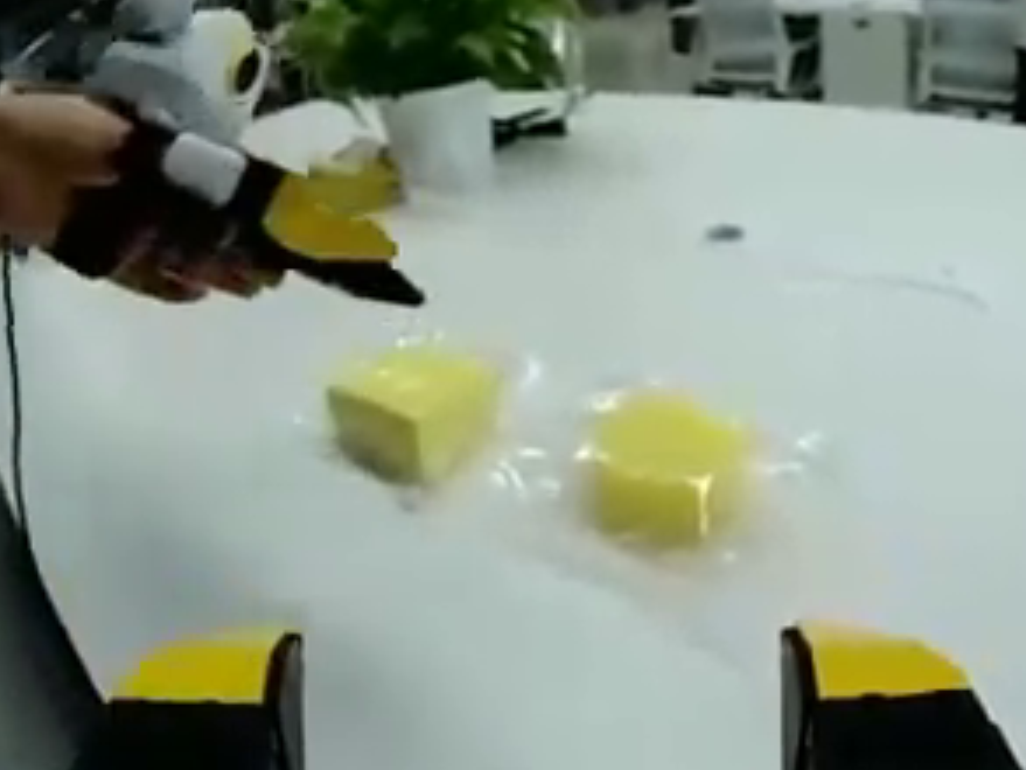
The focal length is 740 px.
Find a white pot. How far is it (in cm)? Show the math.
Position in the image: (435, 131)
Edge pixels: (386, 136), (491, 136)
Size in the image = 491 - 386 = 105 px
Actual size ≈ 13.5 cm
Depth = focal length · actual size / size in the image = 740 · 13.5 / 105 = 95.1 cm
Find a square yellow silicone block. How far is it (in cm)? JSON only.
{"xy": [411, 411], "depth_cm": 39.8}
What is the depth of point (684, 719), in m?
0.244
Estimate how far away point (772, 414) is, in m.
0.411
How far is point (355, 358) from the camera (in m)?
0.548
